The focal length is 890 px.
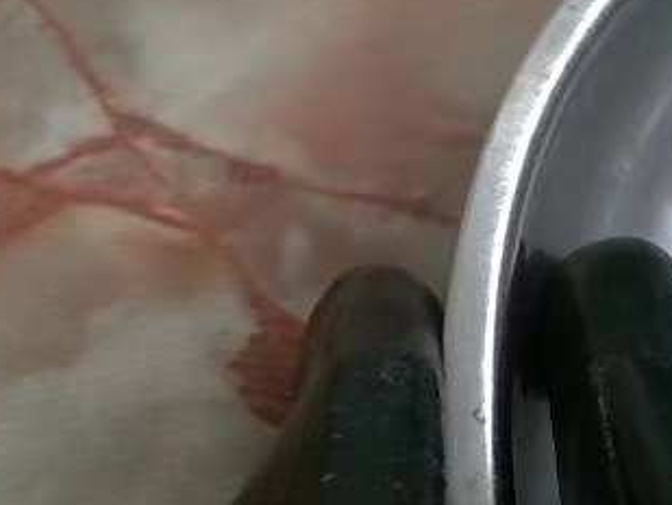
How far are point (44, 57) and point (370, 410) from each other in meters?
0.089

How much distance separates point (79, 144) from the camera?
0.126 m

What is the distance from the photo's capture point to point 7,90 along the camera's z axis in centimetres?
13.0

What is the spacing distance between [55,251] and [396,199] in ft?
0.149

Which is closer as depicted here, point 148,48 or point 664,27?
point 664,27

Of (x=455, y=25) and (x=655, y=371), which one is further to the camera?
(x=455, y=25)

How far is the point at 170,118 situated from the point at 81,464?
0.050 meters

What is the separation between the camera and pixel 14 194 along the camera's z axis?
0.122 meters

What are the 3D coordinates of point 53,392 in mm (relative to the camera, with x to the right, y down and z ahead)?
(-33, 17, 108)

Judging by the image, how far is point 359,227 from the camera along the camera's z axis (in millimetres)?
122

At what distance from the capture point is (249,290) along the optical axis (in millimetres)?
116

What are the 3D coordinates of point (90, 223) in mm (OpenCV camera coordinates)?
(-32, -4, 120)

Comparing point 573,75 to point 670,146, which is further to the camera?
point 670,146

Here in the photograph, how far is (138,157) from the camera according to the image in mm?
126

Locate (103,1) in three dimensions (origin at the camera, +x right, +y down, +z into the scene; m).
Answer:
(-0.035, -0.038, 0.138)

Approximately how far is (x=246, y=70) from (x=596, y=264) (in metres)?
0.069

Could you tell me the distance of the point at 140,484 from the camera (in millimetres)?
97

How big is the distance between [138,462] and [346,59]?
0.069 m

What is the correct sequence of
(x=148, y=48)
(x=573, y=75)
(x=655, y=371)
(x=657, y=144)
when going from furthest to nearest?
(x=148, y=48)
(x=657, y=144)
(x=573, y=75)
(x=655, y=371)

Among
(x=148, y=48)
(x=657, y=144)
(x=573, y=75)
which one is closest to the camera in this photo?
(x=573, y=75)

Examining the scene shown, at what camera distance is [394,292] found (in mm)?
83

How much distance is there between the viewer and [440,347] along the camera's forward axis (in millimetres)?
78
